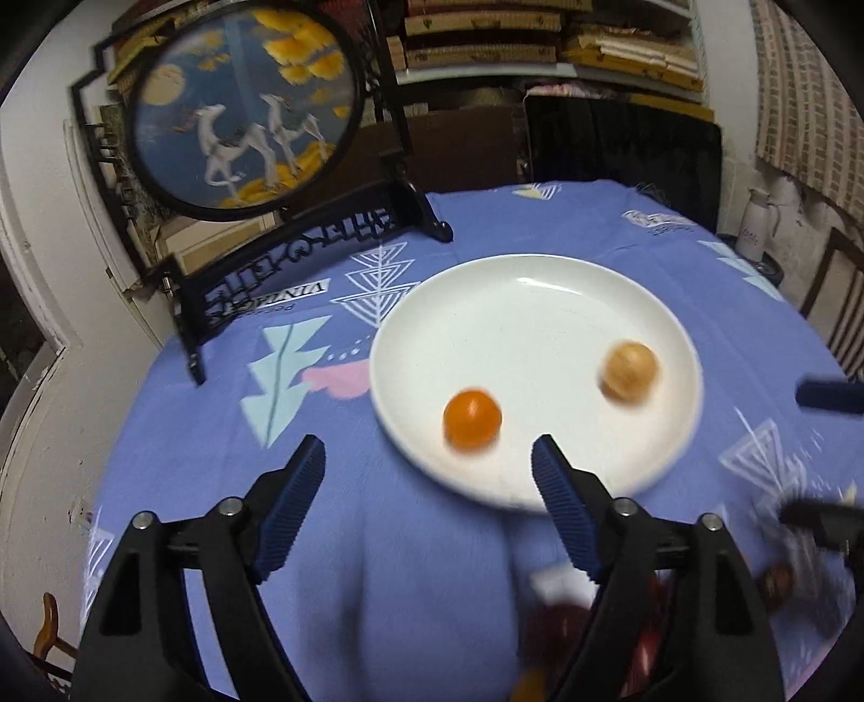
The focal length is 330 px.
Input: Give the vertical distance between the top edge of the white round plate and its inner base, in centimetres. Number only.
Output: 3.2
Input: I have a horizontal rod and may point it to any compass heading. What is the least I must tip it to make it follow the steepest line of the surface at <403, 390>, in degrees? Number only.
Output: 41
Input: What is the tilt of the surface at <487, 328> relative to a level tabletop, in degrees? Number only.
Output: 3
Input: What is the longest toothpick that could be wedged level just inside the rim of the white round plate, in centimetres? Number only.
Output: 24.5
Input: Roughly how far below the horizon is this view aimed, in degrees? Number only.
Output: 43
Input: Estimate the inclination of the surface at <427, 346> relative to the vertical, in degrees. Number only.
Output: 67
